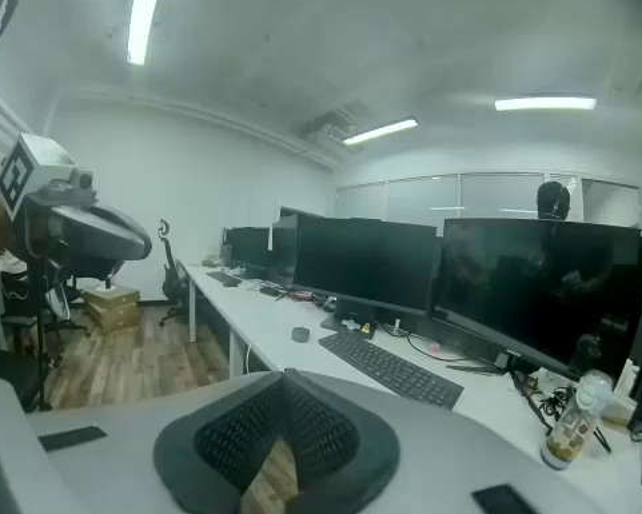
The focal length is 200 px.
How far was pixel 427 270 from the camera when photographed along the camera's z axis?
706 millimetres

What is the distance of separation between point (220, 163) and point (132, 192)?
1350 mm

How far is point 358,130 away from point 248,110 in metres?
1.974

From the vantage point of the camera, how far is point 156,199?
210.9 cm

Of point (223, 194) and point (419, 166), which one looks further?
point (419, 166)

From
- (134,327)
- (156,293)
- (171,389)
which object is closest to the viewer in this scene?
(171,389)

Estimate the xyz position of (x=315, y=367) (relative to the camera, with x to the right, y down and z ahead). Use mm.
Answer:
(-7, 289, 485)

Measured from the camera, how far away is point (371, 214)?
3.668 meters

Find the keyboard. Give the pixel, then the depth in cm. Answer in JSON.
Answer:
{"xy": [390, 367], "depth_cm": 49.7}

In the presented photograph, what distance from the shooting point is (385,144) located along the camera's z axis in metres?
3.523

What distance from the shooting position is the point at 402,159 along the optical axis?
3.304m

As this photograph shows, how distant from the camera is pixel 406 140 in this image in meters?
3.230

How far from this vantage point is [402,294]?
28.40 inches

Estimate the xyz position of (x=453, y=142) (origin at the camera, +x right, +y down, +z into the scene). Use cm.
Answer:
(205.8, -174.1, 269.5)

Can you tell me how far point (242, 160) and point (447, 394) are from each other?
3534 mm

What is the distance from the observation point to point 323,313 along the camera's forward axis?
3.150 feet

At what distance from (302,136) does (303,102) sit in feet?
2.642
